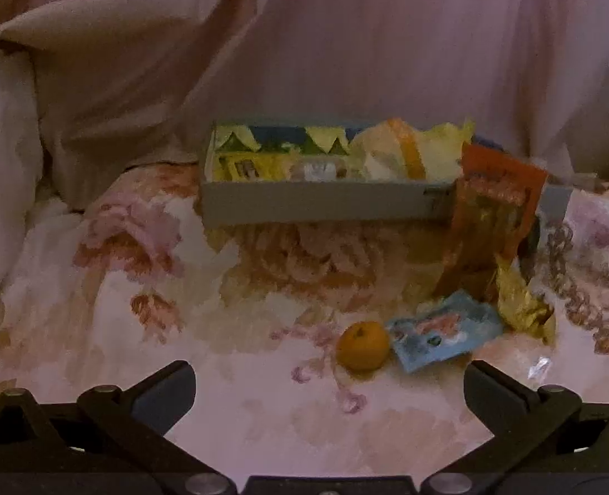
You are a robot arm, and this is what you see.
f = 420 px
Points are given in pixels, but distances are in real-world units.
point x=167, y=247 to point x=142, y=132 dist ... 18.2 cm
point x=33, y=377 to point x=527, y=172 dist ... 41.1 cm
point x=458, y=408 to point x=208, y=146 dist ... 34.3 cm
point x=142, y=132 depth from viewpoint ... 44.1 cm
